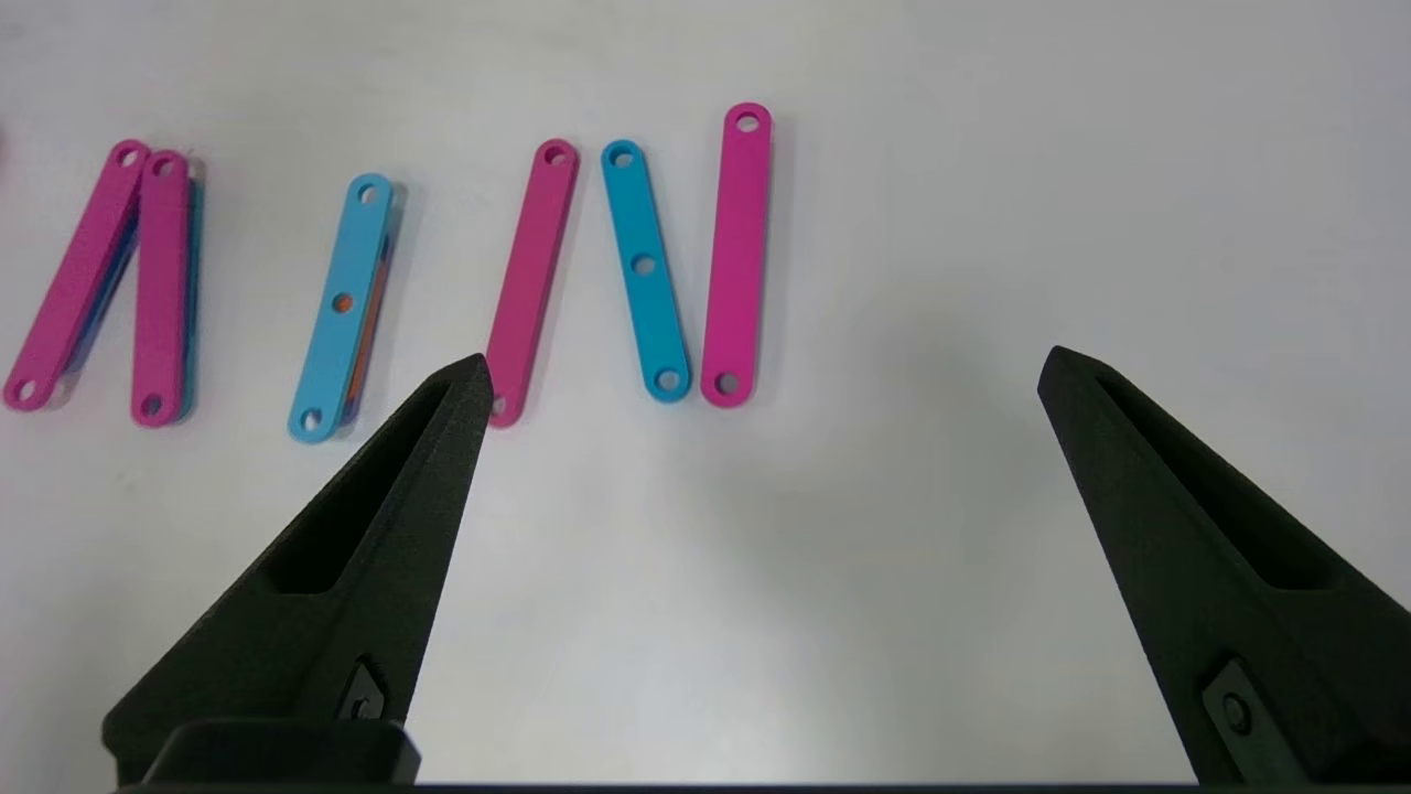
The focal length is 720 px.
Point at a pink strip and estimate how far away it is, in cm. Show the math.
Location: (556, 158)
Opposite edges: (494, 426), (559, 140)
Size in pixels = √((559 − 494)² + (426 − 140)²) = 293 px
Real size ≈ 12.8 cm
Depth = focal length × real size / size in pixels = 720 × 12.8 / 293 = 31.5 cm
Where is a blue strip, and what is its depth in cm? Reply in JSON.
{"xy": [624, 161], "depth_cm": 31.1}
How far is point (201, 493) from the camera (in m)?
0.294
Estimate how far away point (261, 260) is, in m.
0.320
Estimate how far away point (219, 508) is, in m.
0.291
